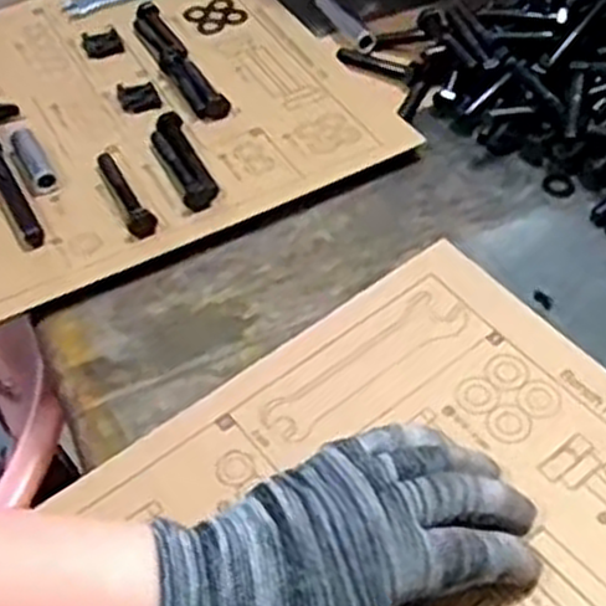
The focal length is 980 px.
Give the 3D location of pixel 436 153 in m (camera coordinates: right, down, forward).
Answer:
(0.083, -0.093, 0.601)

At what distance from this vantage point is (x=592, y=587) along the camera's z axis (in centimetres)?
40.9

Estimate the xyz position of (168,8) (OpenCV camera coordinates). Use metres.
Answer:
(-0.101, -0.221, 0.719)

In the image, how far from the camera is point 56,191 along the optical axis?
586mm

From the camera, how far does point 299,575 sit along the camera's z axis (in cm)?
36.8

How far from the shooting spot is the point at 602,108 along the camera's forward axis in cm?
59.6

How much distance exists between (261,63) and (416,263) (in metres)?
0.23

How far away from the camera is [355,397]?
47.3 cm

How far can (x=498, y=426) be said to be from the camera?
46.1 cm

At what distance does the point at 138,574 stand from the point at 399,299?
20.8 cm

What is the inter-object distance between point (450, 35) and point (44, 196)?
0.28 meters

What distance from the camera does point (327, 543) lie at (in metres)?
0.37

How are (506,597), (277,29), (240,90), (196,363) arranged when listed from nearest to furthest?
1. (506,597)
2. (196,363)
3. (240,90)
4. (277,29)

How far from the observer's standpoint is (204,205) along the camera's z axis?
57.4 centimetres

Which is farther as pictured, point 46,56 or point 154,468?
point 46,56

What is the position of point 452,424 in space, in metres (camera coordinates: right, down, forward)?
(0.070, 0.056, 0.460)

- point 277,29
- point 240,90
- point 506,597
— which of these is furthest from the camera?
point 277,29

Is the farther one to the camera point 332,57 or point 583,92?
point 332,57

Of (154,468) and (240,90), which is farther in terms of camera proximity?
(240,90)

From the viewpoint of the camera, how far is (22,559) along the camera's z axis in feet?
1.13

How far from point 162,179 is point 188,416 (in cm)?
18.3

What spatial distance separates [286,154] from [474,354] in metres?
0.19

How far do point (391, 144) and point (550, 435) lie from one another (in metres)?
0.22
